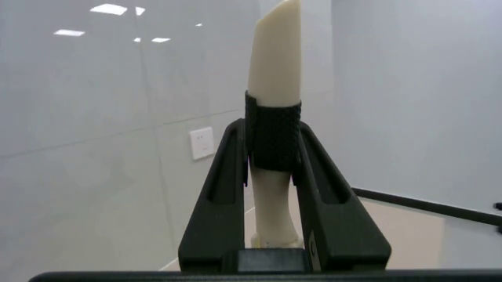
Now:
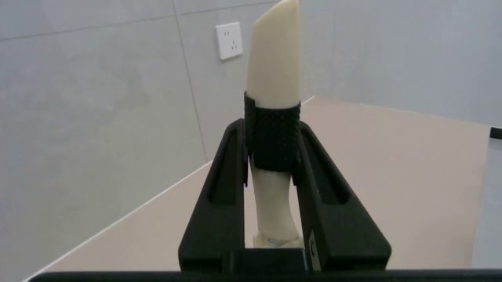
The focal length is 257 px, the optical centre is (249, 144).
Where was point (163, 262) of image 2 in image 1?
out of view
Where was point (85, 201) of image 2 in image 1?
out of view
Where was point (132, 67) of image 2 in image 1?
[109, 171]
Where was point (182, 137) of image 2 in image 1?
[149, 233]
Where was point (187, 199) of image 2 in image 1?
out of view
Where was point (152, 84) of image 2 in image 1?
[125, 185]
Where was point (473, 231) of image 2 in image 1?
out of view
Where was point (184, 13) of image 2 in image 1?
[162, 124]
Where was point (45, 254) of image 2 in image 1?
out of view
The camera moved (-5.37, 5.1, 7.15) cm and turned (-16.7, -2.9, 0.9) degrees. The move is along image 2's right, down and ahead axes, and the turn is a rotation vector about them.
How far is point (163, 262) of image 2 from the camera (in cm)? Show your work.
Same point in image 1: out of view, so can't triangulate
Estimated depth ≈ 47.1 cm
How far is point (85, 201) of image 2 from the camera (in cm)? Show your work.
Same point in image 1: out of view, so can't triangulate
Estimated depth ≈ 50.1 cm
